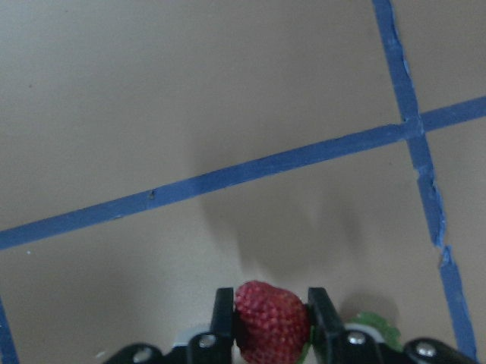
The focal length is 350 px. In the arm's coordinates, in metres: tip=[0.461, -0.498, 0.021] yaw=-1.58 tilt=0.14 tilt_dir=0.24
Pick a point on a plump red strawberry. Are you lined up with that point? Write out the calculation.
Plump red strawberry: pixel (271, 325)
Where the gripper would land: (270, 309)
Offset right in the image ≈ 0.000 m
Offset up in the image ≈ -0.001 m
Image right, in the arm's axes = (cos(yaw), sin(yaw)) = (cos(-1.58), sin(-1.58)) = (-0.009, -1.000)
Image up, in the arm's axes = (-sin(yaw), cos(yaw)) = (1.000, -0.009)
Move = offset right * image right + offset up * image up = 0.000 * (-0.009, -1.000) + (-0.001) * (1.000, -0.009) = (-0.001, 0.000) m
Goal = tip + move = (0.461, -0.498) + (-0.001, 0.000) = (0.460, -0.498) m
Length of the move = sqrt((-0.001)^2 + 0.000^2) = 0.001 m
Lined up (within 0.02 m)? 0.001 < 0.02, so yes
